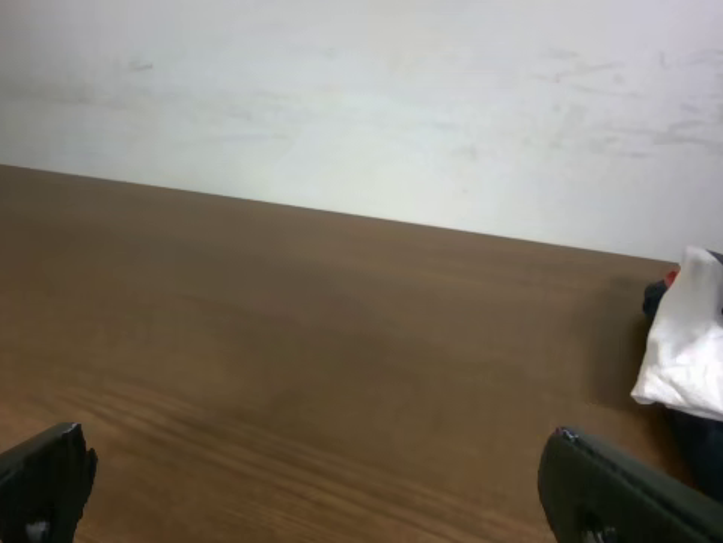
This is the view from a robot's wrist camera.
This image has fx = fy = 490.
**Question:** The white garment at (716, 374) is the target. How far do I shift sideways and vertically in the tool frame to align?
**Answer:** Right 23.5 centimetres, down 10.3 centimetres

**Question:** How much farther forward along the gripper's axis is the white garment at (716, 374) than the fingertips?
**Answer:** 16.4 centimetres

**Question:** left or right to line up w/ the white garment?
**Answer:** Right

